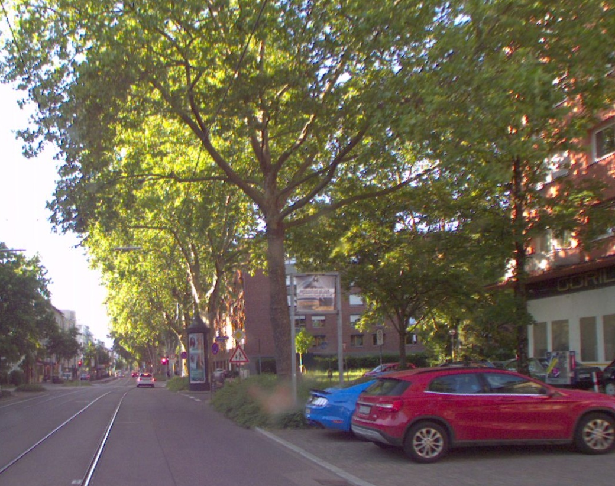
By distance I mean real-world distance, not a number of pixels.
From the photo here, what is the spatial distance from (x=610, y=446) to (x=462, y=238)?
14709mm

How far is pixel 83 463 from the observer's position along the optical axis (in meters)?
8.28

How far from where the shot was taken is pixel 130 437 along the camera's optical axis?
1206cm

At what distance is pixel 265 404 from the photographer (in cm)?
1524

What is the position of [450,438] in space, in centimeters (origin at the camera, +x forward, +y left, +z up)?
(991, -223, -313)

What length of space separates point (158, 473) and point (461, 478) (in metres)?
4.19

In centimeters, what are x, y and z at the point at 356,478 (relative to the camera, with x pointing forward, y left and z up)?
(851, -71, -338)

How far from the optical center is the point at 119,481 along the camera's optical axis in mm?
7034

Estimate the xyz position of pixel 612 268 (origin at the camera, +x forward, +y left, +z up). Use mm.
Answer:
(24745, -10272, -1232)

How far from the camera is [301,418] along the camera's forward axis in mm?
14515

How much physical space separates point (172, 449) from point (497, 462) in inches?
214

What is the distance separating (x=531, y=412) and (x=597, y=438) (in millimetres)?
1140

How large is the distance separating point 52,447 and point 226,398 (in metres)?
9.78

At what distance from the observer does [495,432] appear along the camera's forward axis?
1006cm

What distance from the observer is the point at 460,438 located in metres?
9.92

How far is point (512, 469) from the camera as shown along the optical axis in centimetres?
909

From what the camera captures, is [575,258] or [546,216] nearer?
[546,216]

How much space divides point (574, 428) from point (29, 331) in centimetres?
4958

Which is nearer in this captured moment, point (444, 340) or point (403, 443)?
point (403, 443)

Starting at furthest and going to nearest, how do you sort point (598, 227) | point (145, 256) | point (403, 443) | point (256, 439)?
point (145, 256), point (598, 227), point (256, 439), point (403, 443)

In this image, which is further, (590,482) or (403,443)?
(403,443)

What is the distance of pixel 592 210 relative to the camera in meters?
25.9

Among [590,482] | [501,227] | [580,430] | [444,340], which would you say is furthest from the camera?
[444,340]
